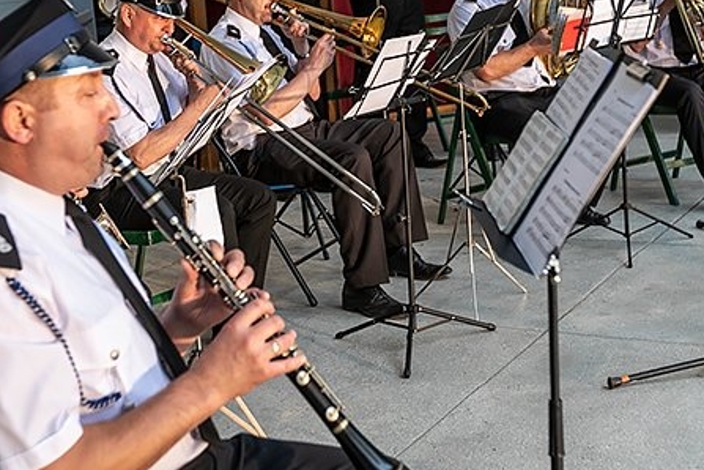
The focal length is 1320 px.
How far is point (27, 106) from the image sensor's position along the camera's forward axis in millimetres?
2337

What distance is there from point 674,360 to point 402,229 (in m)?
1.57

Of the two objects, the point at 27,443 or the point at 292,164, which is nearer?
the point at 27,443

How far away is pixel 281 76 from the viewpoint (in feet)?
18.0

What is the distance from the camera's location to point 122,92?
5.18m

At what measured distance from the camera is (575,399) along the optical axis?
4547mm

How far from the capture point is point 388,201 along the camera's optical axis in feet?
19.4

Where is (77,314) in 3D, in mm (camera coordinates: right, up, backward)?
(-478, -138, -2298)

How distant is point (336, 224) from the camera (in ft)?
19.0

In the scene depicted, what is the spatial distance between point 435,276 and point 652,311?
3.01ft

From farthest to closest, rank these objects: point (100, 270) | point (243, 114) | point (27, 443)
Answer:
point (243, 114)
point (100, 270)
point (27, 443)

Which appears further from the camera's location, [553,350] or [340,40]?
[340,40]

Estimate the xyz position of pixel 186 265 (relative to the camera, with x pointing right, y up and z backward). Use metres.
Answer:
(-0.33, -0.06, -2.62)

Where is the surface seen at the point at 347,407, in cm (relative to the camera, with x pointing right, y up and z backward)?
(-2, -59, -461)

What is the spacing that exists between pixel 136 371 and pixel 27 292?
0.29 m

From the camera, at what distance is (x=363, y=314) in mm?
5640

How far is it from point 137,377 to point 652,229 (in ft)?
15.6

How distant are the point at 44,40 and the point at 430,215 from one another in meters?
5.11

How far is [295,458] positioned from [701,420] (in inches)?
78.8

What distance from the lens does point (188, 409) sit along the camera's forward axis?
7.21 ft

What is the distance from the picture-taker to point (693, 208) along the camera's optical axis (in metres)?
7.14

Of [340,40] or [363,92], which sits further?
[340,40]

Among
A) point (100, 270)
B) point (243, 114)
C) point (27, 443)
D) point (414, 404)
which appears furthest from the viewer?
point (243, 114)
